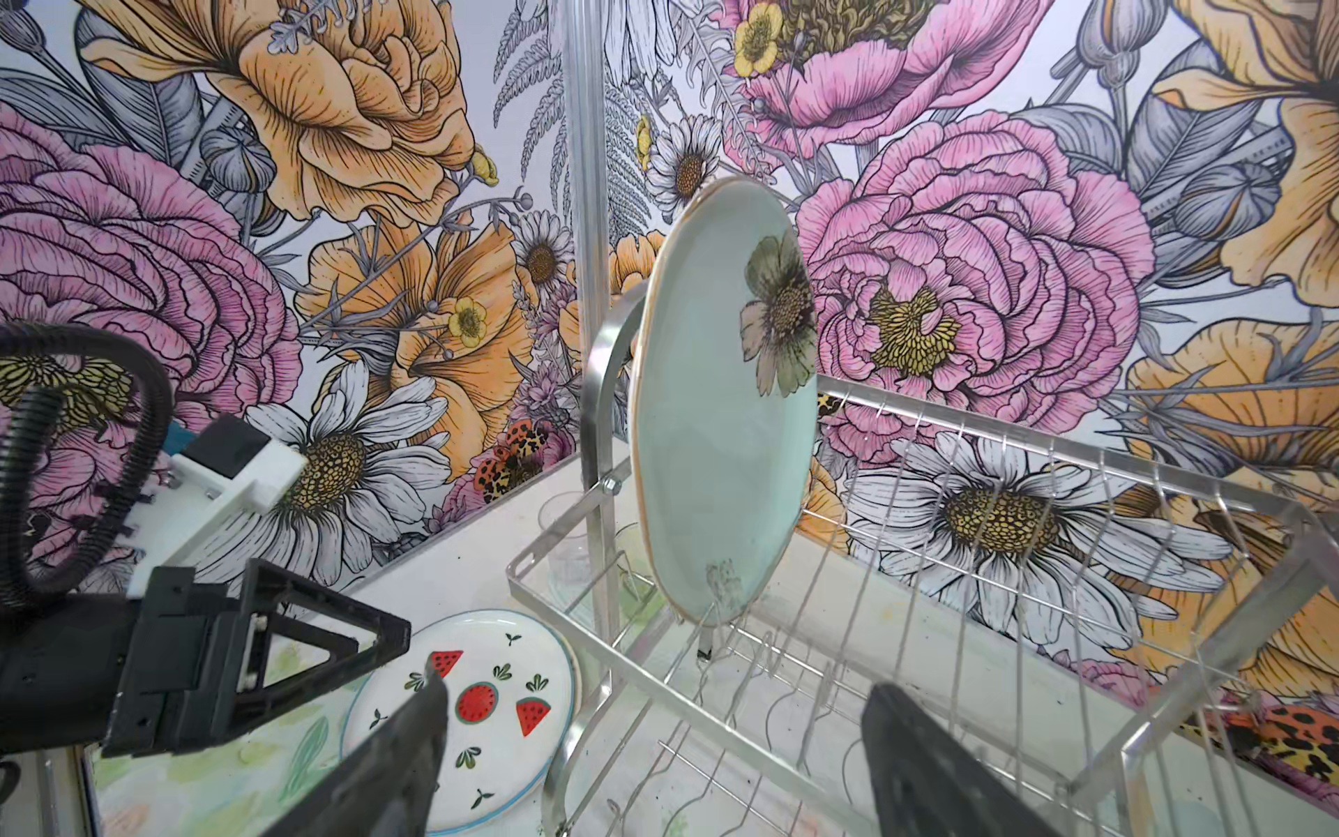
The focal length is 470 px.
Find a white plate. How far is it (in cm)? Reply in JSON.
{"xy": [722, 411], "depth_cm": 24.1}
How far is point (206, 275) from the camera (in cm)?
43.9
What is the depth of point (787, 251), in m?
0.260
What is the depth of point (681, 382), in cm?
19.9
